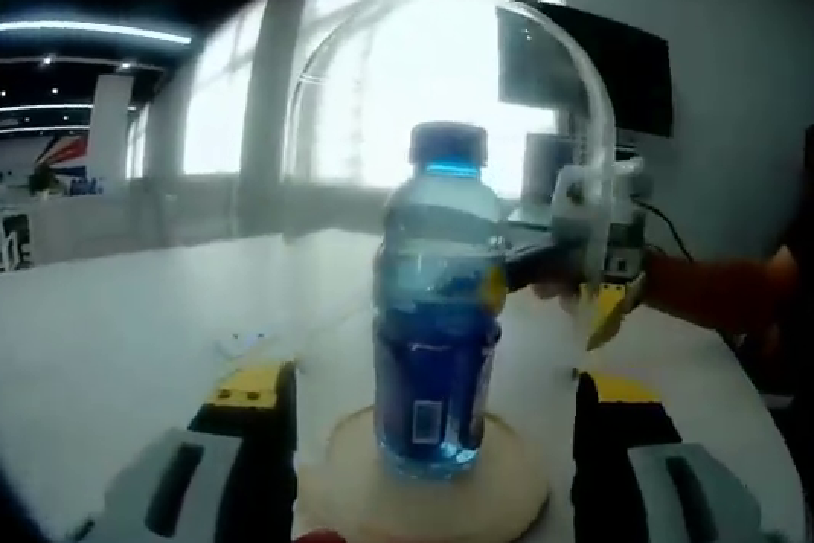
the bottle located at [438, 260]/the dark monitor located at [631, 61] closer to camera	the bottle
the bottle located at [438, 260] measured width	60 mm
